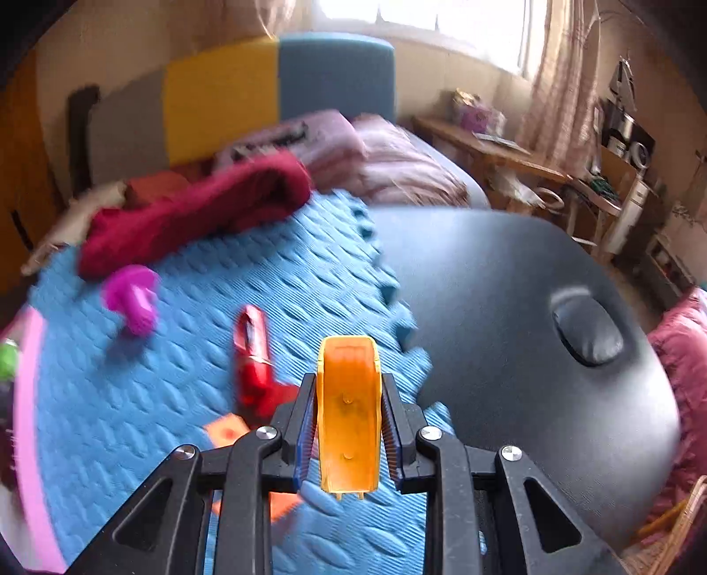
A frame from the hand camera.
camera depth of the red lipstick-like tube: 153 mm
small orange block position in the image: 226,431
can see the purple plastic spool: yes
